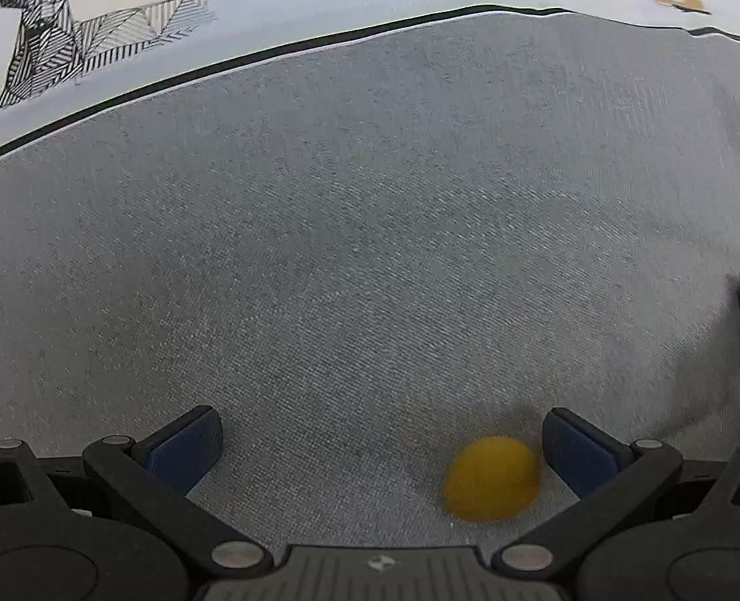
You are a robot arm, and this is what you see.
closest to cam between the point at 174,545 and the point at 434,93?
the point at 174,545

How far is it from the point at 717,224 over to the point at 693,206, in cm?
around 1.4 cm

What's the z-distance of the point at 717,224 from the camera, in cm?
around 17.0 cm

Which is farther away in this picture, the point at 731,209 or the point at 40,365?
the point at 731,209

